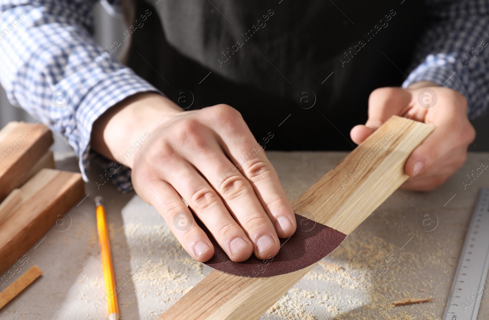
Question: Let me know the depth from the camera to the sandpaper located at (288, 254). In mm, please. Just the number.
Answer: 378

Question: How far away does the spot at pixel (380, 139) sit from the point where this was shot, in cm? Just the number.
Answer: 48.7

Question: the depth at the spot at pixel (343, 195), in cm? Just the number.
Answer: 42.6

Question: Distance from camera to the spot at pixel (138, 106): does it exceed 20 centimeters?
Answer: yep

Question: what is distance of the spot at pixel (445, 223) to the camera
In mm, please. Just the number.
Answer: 498

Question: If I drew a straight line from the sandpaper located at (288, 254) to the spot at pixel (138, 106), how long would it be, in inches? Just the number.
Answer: 8.9

